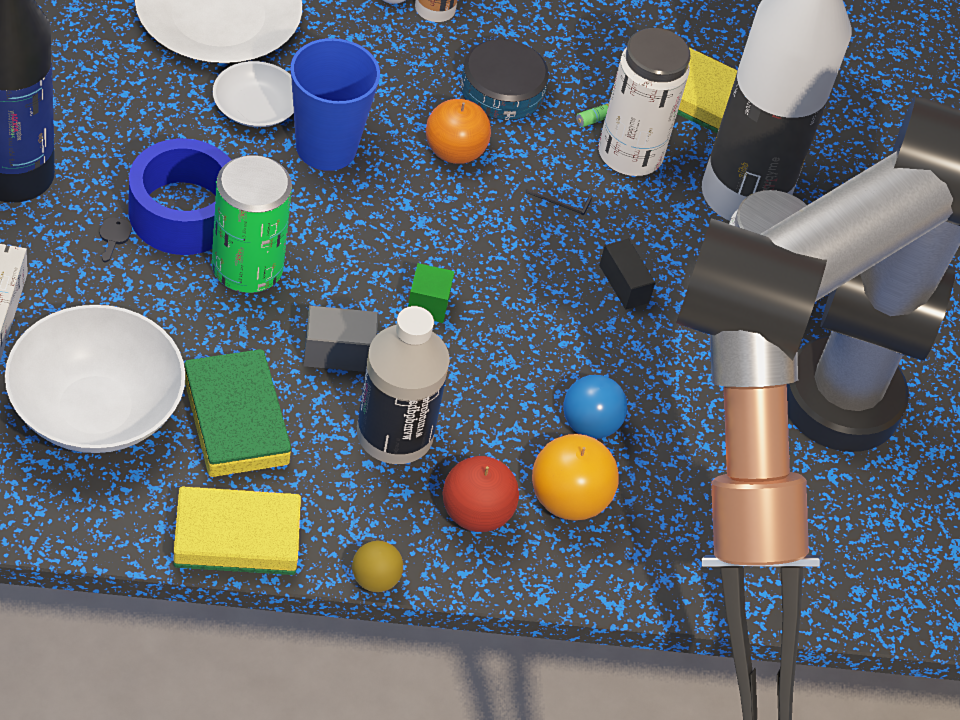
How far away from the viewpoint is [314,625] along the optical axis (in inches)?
111.27

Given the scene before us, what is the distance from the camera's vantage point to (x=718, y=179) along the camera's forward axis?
2161 mm

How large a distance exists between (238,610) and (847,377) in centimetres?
109.0

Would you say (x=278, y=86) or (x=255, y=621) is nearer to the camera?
(x=278, y=86)

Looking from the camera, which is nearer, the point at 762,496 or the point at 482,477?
the point at 762,496

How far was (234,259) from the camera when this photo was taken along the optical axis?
2012 mm

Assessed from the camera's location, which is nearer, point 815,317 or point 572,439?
point 572,439

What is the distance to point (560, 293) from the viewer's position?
210.1cm

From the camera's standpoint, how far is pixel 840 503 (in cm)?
199.9

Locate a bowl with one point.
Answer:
[95, 378]

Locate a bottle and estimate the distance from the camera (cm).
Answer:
(403, 389), 187.3 cm

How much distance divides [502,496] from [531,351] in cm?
20.7

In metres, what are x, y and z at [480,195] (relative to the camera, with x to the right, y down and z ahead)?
(0.000, -0.158, 2.161)

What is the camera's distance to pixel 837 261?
169.2 centimetres

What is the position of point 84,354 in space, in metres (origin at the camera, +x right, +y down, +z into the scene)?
(-0.348, -0.005, 1.971)

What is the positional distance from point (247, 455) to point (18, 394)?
20.2cm

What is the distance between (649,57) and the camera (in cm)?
209.4

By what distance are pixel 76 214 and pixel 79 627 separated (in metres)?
0.85

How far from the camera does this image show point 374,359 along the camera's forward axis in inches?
73.99
